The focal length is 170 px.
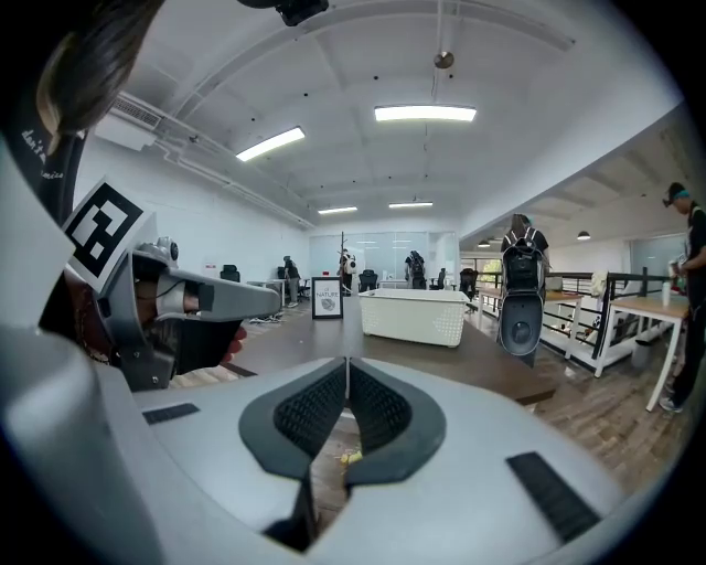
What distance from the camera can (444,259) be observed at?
15.764ft

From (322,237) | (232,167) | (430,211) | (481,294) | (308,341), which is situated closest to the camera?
(308,341)

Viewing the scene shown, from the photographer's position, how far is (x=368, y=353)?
444 millimetres

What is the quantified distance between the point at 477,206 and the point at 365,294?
185.12 inches

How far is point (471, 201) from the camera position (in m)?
3.721

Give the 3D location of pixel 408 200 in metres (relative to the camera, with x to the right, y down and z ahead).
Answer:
(1.977, -2.605, 5.137)

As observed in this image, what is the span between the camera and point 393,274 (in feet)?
17.207

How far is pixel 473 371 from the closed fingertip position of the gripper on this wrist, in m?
0.391

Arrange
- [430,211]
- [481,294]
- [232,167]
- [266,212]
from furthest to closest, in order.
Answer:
[430,211] → [266,212] → [232,167] → [481,294]

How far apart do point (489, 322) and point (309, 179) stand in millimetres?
5775

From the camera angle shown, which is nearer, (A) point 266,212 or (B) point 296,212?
(A) point 266,212

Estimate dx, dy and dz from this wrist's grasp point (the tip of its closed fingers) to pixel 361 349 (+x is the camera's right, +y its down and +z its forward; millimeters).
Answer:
(41, 159, 366)

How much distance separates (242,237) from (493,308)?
6483 mm

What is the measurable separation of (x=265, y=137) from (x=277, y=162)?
1205mm

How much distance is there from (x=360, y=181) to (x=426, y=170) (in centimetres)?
185.9

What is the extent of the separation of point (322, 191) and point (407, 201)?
2.839 m

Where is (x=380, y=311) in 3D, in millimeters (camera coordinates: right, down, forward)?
(99, 111, 537)

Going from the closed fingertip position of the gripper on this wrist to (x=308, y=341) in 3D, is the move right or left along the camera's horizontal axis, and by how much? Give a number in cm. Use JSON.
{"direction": "left", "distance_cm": 13.1}

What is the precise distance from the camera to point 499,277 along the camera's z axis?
3079 mm

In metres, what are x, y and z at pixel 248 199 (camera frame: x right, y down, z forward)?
(-2.481, -1.937, 3.525)

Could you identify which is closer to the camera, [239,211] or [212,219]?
[212,219]

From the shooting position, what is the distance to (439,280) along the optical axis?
467.7 centimetres

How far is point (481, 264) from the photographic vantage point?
4314 mm

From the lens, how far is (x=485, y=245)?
14.095 feet

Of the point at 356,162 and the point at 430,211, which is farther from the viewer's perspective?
the point at 430,211

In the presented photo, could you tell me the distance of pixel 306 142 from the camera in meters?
2.920

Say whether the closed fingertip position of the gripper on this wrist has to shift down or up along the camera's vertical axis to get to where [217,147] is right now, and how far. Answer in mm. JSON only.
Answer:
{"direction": "up", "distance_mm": 2465}
